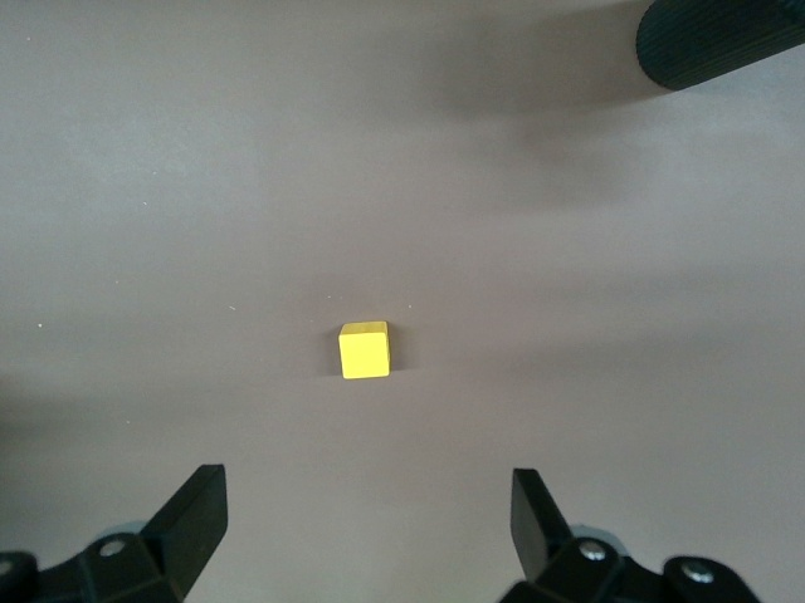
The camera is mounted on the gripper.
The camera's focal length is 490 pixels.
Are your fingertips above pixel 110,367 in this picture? no
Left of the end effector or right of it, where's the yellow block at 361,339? left
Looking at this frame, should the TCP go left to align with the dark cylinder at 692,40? no
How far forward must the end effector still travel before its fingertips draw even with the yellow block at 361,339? ~0.342m
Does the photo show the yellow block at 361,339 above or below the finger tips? above
